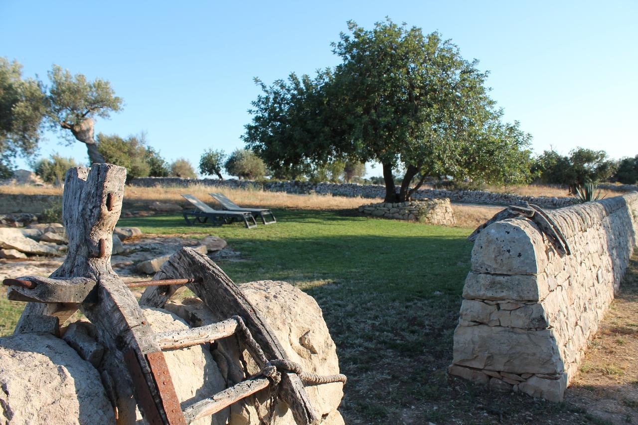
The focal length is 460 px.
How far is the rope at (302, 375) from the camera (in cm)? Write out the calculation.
Edge pixels: (267, 363), (345, 383)
Real size ~ 38.9 cm
Size in pixels = sqrt((345 - 267)**2 + (383 - 363)**2) = 81 px
Depth = focal length * real size / size in pixels = 460 * 38.9 / 81 = 220.9 cm
